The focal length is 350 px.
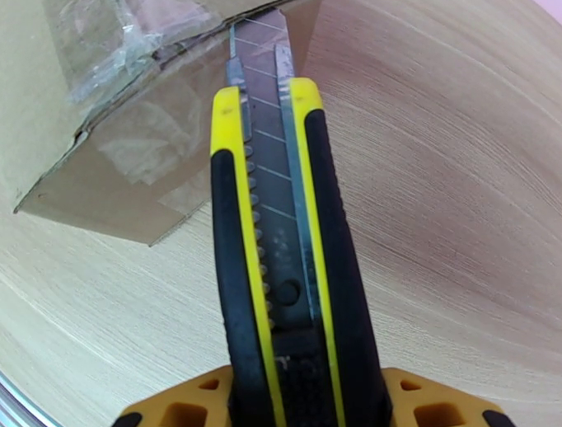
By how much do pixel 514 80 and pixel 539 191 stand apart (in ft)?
0.41

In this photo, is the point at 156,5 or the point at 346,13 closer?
the point at 156,5

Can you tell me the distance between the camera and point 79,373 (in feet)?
0.76

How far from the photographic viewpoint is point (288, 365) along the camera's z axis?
0.223ft

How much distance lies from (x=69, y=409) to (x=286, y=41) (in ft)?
1.08

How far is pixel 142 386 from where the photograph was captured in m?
0.23

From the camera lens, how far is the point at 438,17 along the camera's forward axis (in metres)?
0.29

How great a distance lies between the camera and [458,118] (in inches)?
10.73

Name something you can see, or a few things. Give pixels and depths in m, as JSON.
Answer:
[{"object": "express box", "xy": [73, 143], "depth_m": 0.085}, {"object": "utility knife", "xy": [280, 241], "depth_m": 0.077}]

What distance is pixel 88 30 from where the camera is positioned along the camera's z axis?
0.281 ft

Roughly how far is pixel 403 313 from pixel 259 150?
0.709 ft

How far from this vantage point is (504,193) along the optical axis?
267mm

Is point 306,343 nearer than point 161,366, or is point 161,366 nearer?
point 306,343

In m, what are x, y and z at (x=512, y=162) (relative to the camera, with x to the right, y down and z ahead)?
(0.219, -0.049, 0.271)

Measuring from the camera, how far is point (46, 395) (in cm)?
22.4

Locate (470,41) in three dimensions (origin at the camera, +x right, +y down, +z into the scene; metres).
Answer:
(0.195, -0.181, 0.285)

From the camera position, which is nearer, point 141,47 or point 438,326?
point 141,47

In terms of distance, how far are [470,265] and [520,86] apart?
0.681ft
